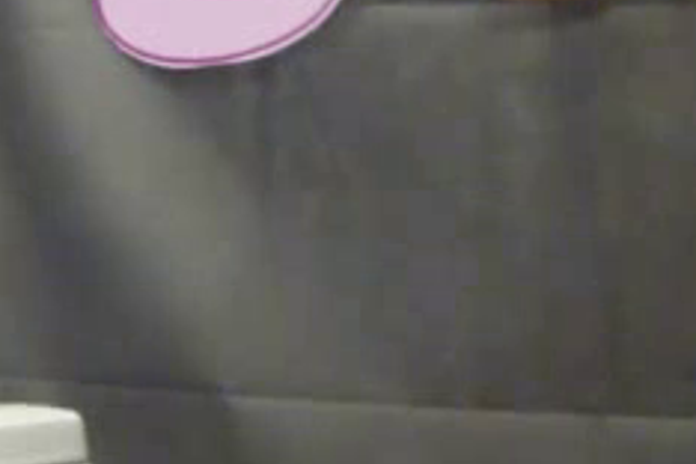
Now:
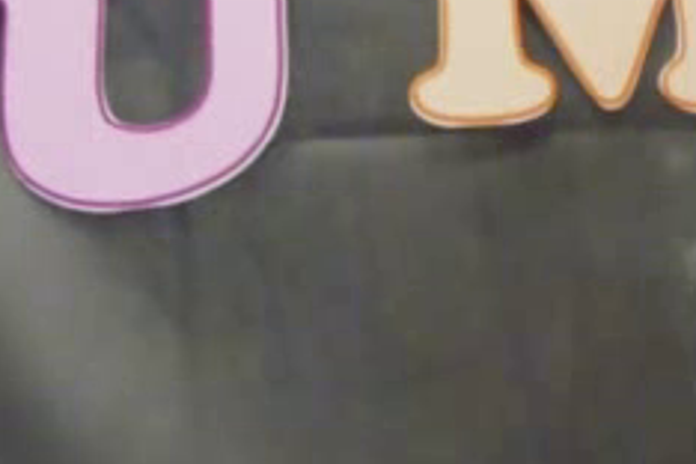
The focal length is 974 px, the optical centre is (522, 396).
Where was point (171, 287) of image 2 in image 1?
[239, 140]
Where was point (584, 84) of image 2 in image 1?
out of view
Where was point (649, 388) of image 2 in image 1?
[695, 267]
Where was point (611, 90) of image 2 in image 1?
out of view
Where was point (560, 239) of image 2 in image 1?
[617, 112]
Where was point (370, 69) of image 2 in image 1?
out of view
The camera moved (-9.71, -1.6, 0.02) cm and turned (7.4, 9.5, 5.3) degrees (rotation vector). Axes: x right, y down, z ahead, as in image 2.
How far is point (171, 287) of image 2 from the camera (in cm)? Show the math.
Same point in image 1: (239, 140)
Lens distortion: too large to triangulate
Depth ≈ 73.7 cm
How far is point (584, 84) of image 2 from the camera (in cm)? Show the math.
Same point in image 1: out of view, so can't triangulate
Depth ≈ 72.8 cm
